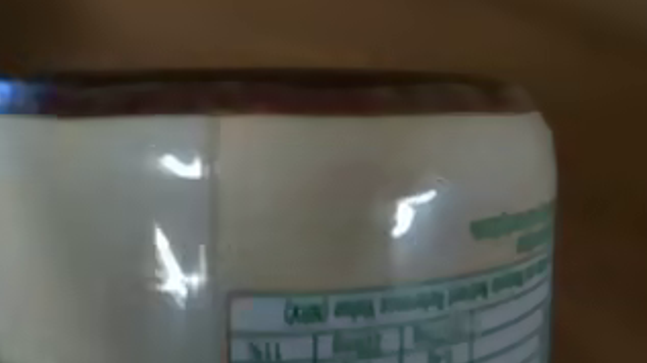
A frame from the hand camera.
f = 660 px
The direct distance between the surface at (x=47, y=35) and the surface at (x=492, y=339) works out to 201mm.
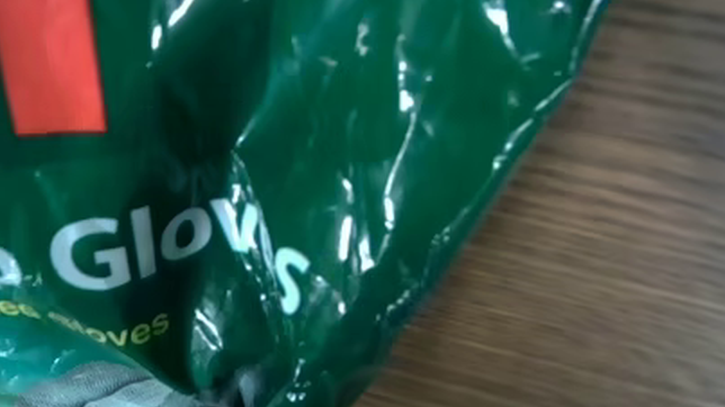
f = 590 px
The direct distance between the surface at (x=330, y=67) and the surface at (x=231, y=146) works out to 14mm.
